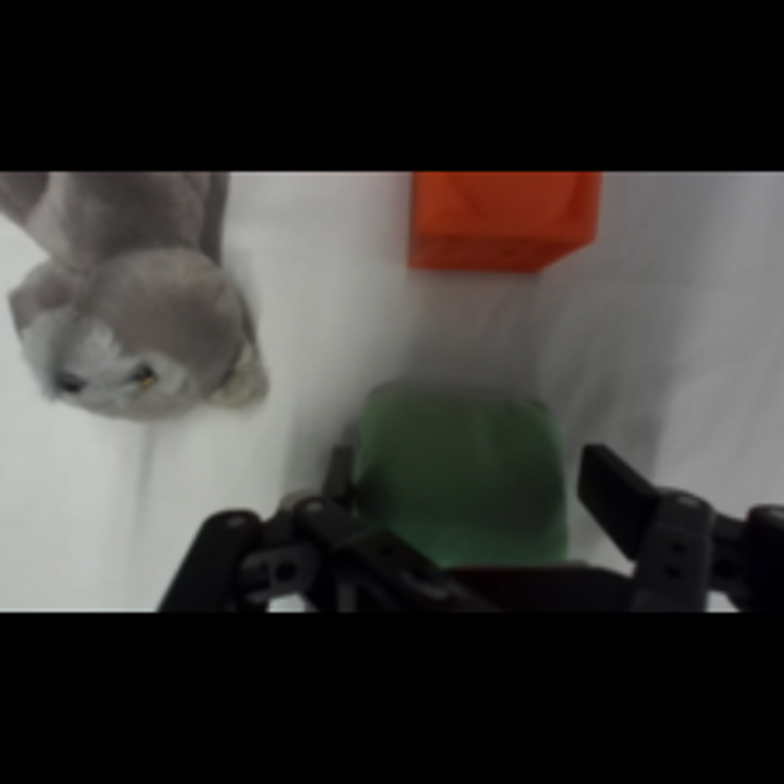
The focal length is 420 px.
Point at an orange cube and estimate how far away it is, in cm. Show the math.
Location: (484, 222)
Edge pixels: (414, 222), (596, 222)
Size in the image = 596 - 414 = 182 px
True size ≈ 5.6 cm
Depth = focal length × true size / size in the image = 420 × 5.6 / 182 = 12.9 cm
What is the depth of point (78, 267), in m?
0.138
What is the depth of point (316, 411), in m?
0.189
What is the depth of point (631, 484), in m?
0.118
